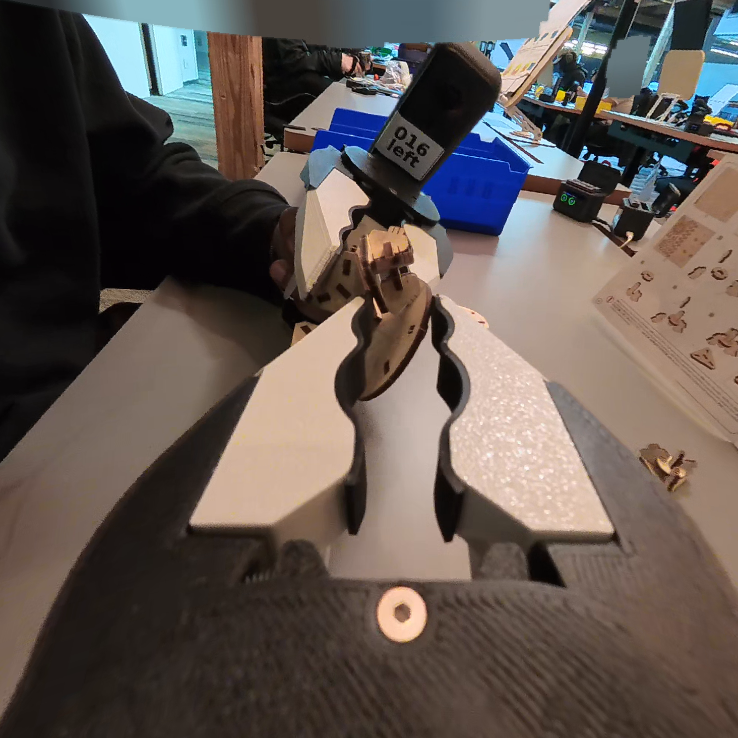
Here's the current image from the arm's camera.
Operator: what is the distance from camera to the spot at pixel <95, 185> minus the distance to the spot at pixel <436, 424>
a) 158 millimeters
b) 74 millimeters
Robot: b)
Operator: Camera distance of the spot at pixel <50, 157>?
a) 272 millimeters
b) 399 millimeters
Robot: a)
Operator: Is the spot at pixel <75, 313> nearer the camera than the spot at pixel <406, 469> is?
a) No
b) Yes
Robot: a)
